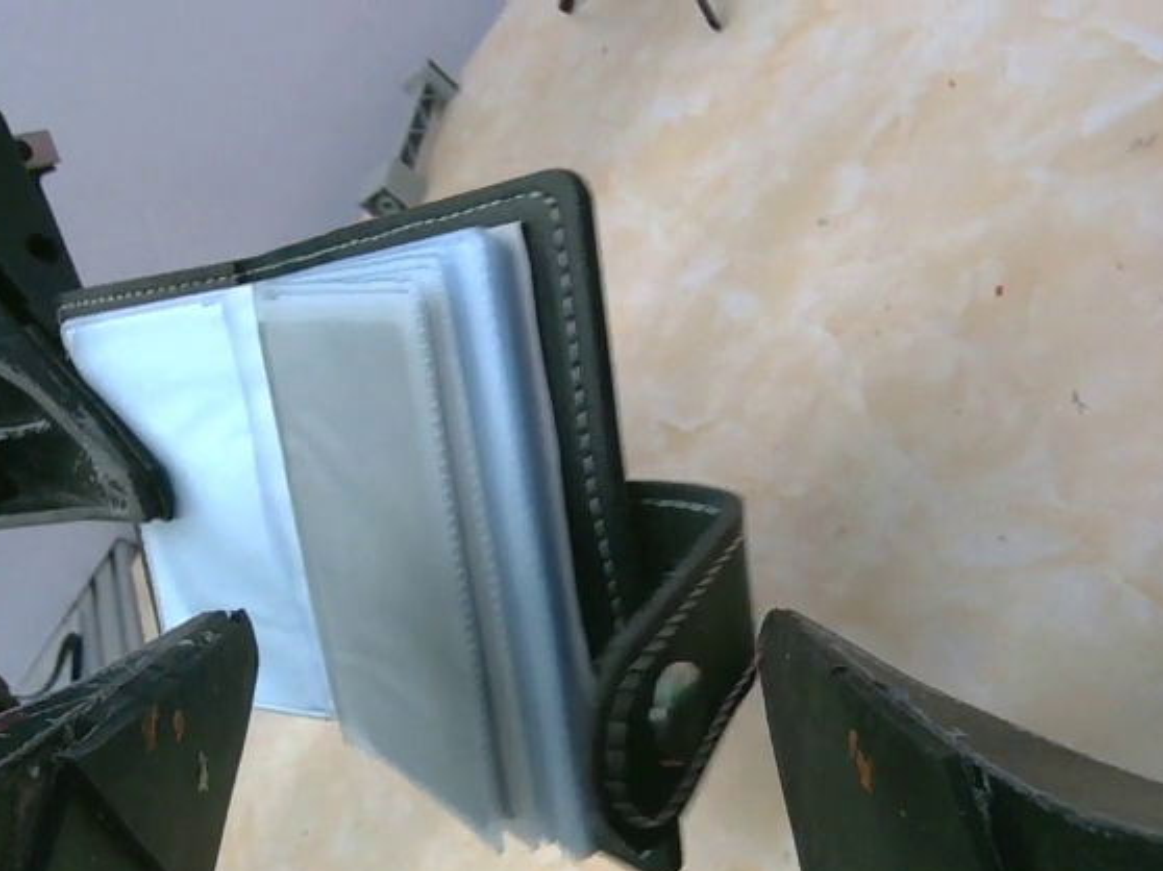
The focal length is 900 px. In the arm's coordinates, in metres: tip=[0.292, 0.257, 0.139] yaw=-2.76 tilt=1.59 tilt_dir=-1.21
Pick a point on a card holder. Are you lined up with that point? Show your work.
Card holder: at (657, 532)
Where the gripper would land if lowered straight down: (501, 630)
Offset right in the picture ≈ 0.033 m
Offset up in the picture ≈ 0.003 m
Picture right, in the arm's axes = (cos(yaw), sin(yaw)) = (cos(-2.76), sin(-2.76)) = (-0.928, -0.372)
Picture up, in the arm's axes = (-sin(yaw), cos(yaw)) = (0.372, -0.928)
Move = offset right × picture right + offset up × picture up = 0.033 × (-0.928, -0.372) + 0.003 × (0.372, -0.928) = (-0.030, -0.015) m
New position = tip + move = (0.292, 0.257) + (-0.030, -0.015) = (0.262, 0.242) m
Length of the move = √((-0.030)² + (-0.015)²) = 0.034 m
Lined up (within 0.02 m)? 0.034 ≥ 0.02, so no
